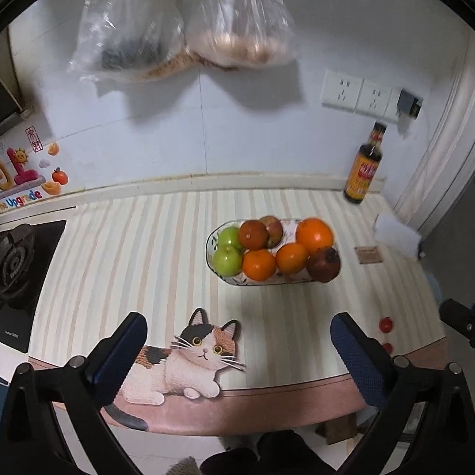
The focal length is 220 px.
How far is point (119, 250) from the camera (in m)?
0.47
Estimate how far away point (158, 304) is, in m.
0.40
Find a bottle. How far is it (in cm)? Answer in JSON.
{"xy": [368, 157], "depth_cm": 45.3}
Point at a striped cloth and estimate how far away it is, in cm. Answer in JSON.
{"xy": [131, 254], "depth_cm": 46.5}
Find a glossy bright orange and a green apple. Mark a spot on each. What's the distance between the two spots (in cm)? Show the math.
Glossy bright orange: pixel (259, 266), depth ≈ 39.4 cm
Green apple: pixel (227, 259), depth ≈ 38.3 cm
Offset in the image plane ≈ 5.7 cm
Depth offset = 39.4 − 38.3 = 1.1 cm
Total distance = √(offset in the image plane² + depth offset²) = √(5.7² + 1.1²) = 5.8 cm
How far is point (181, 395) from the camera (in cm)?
30.6
